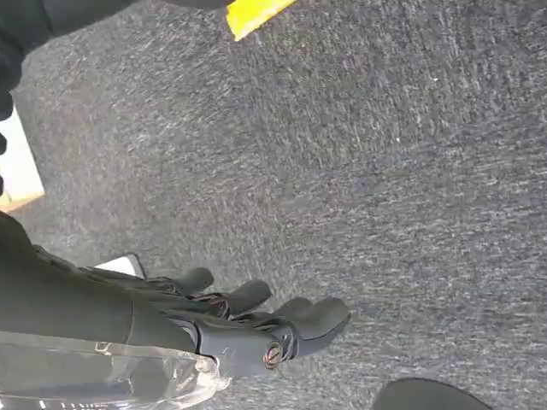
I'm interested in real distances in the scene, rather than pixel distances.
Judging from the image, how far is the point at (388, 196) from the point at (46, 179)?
1.40 m
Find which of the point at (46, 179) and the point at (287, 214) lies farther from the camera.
The point at (46, 179) is the more distant one.
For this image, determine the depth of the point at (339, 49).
Close to 0.67 m.
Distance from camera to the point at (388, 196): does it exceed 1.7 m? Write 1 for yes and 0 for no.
0
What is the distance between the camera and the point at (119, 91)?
Depth: 1.07 m.
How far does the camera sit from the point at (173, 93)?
Maybe 0.95 m.
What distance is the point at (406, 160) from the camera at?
0.66 m from the camera.
